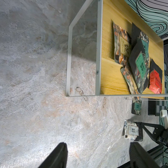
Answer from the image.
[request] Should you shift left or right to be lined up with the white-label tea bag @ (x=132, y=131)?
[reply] right
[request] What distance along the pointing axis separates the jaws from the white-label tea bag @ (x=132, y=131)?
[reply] 26.5 centimeters
